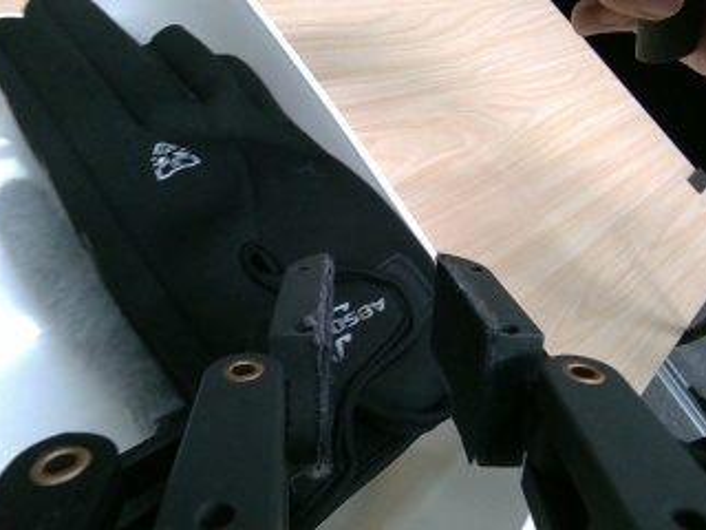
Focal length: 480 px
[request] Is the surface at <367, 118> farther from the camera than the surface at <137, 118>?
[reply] Yes.
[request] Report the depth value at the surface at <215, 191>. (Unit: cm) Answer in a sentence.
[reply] The image puts the surface at <215, 191> at a depth of 15.5 cm.
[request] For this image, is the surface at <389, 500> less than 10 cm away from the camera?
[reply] No.
